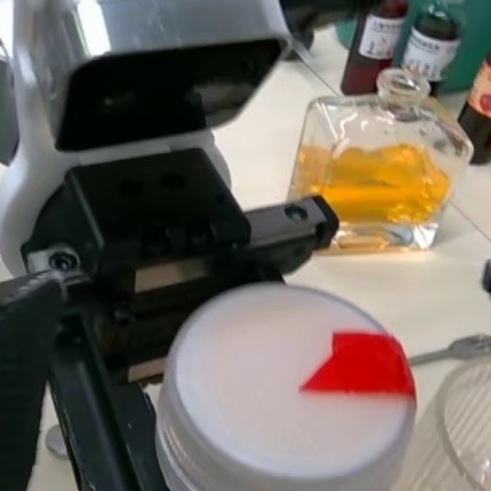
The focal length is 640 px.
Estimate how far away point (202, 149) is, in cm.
15.8
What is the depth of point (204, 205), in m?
0.14
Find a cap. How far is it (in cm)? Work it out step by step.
Pixel: (288, 404)
Edge pixels: (162, 388), (402, 453)
Apparent size = √((402 - 162)² + (453 - 388)²) = 249 px
Physical size ≈ 3.6 cm
Depth = focal length × physical size / apparent size = 640 × 3.6 / 249 = 9.3 cm
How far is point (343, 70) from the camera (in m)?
0.60
